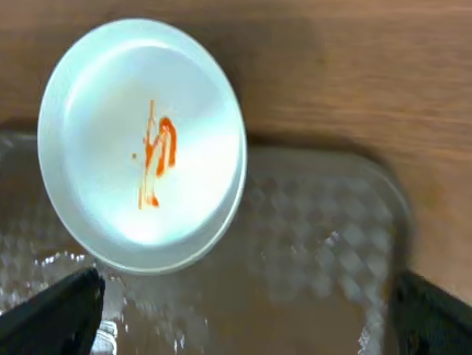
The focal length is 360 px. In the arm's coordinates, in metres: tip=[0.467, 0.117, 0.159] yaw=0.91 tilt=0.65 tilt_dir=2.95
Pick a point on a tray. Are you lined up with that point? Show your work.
Tray: pixel (336, 245)
Going straight down, the gripper lands at: (322, 238)
Gap right in the picture ~ 0.009 m
Gap up in the picture ~ -0.005 m
Picture right, in the arm's axes = (cos(yaw), sin(yaw)) = (cos(0.91), sin(0.91)) = (0.614, 0.790)
Picture up, in the arm's axes = (-sin(yaw), cos(yaw)) = (-0.790, 0.614)
Move = gap right * picture right + gap up * picture up = 0.009 * (0.614, 0.790) + (-0.005) * (-0.790, 0.614) = (0.009, 0.004) m
Goal = tip + move = (0.467, 0.117) + (0.009, 0.004) = (0.476, 0.121) m
Length of the move = sqrt(0.009**2 + 0.004**2) = 0.010 m
Lined up (within 0.02 m)? 0.010 < 0.02, so yes
